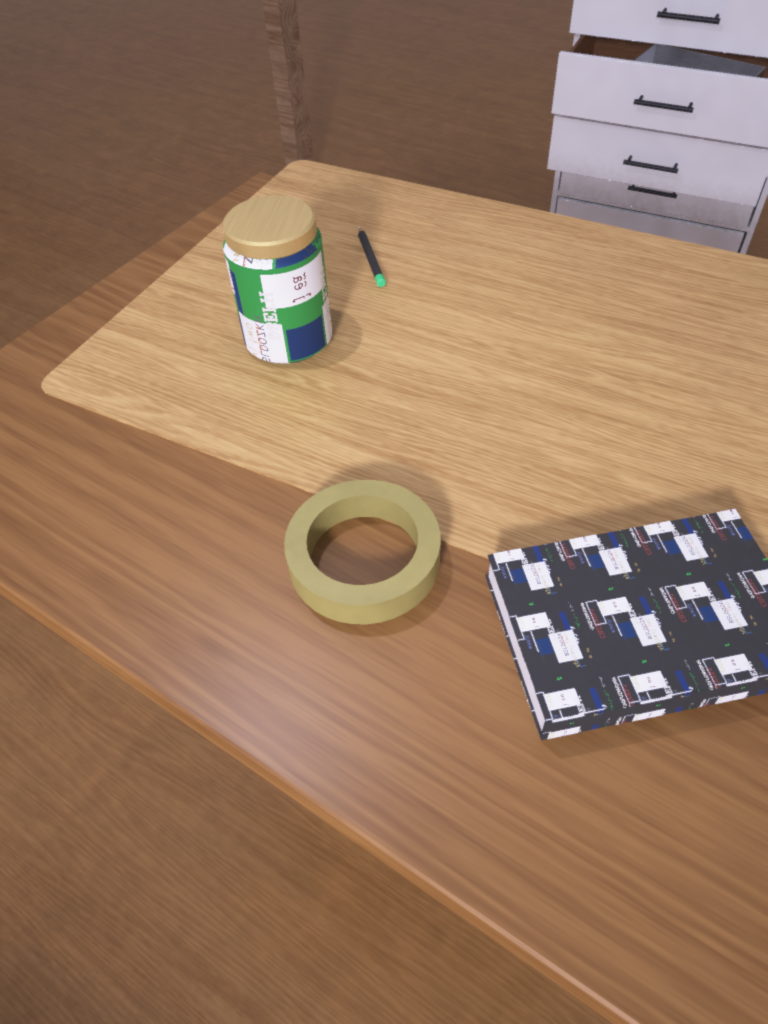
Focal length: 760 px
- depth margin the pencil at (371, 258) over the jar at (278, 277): 15.7cm.
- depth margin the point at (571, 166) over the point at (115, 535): 135.4cm.
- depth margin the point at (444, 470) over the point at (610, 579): 9.8cm.
